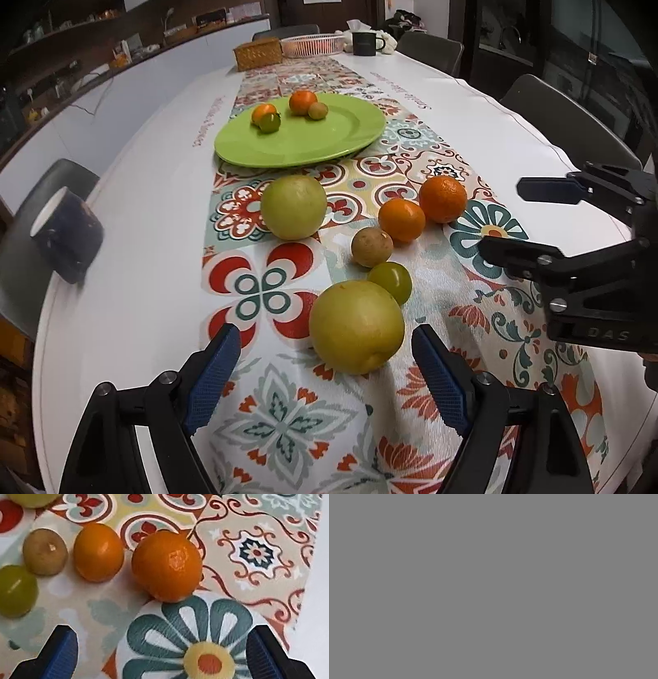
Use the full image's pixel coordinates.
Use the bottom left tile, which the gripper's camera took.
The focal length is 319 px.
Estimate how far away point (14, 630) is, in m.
0.163
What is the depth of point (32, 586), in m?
0.164
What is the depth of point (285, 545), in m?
0.228
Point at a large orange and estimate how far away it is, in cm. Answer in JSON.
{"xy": [168, 566], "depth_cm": 16.4}
